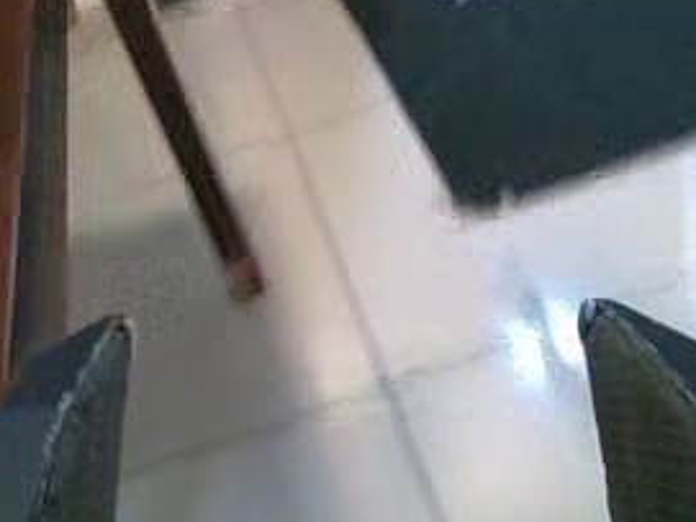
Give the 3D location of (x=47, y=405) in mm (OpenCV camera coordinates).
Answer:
(-25, 12, 85)

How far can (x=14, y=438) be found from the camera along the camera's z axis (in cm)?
8.1

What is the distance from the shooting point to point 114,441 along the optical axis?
3.86 inches

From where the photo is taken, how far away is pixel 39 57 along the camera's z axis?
15.61 inches

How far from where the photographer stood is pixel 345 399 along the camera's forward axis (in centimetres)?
109.6

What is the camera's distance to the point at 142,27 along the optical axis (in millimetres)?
1031

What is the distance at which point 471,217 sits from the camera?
49.22 inches

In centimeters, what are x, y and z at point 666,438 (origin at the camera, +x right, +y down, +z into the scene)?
(2.6, 1.5, 8.9)

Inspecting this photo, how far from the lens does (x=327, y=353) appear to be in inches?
45.28

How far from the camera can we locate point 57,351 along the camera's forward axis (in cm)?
9.6

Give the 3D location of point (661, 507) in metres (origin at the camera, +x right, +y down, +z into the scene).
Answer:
(0.026, 0.020, 0.090)

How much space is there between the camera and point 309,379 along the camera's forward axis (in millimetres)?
1128
